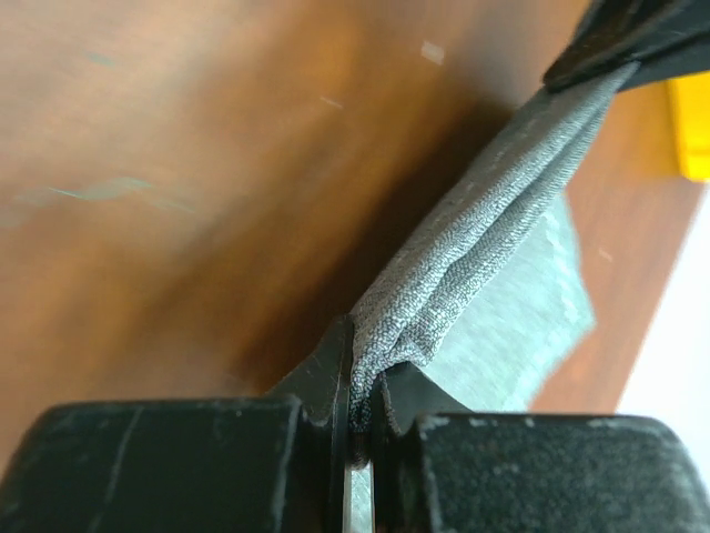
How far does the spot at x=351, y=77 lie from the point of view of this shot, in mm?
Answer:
178 mm.
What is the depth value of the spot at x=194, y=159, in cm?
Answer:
14.3 cm.
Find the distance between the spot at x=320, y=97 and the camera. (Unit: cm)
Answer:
17.0 cm.
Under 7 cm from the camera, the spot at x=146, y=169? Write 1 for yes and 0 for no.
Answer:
0
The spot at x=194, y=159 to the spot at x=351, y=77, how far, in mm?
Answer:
75 mm.
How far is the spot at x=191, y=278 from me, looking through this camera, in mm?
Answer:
150 mm.
